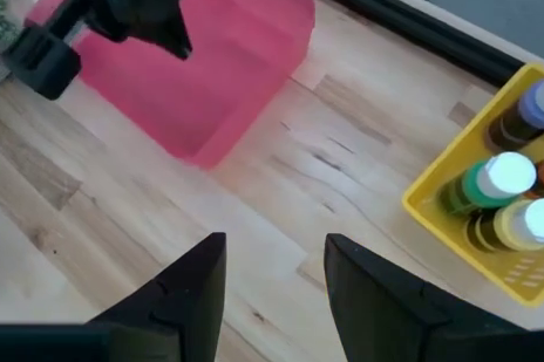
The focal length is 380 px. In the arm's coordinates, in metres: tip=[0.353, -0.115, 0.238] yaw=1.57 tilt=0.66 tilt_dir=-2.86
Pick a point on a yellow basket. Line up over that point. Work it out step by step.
Yellow basket: pixel (528, 273)
Where the gripper would land: (312, 276)
Offset right in the image ≈ 0.162 m
Offset up in the image ≈ -0.001 m
Image right, in the arm's axes = (cos(yaw), sin(yaw)) = (cos(1.57), sin(1.57)) = (0.001, 1.000)
Image up, in the arm's axes = (-sin(yaw), cos(yaw)) = (-1.000, 0.001)
Move = offset right × image right + offset up × image up = 0.162 × (0.001, 1.000) + (-0.001) × (-1.000, 0.001) = (0.001, 0.162) m
Goal = tip + move = (0.353, -0.115) + (0.001, 0.162) = (0.354, 0.047) m
Length of the move = √(0.001² + 0.162²) = 0.162 m
Already lined up (within 0.02 m)? 0.162 ≥ 0.02, so no
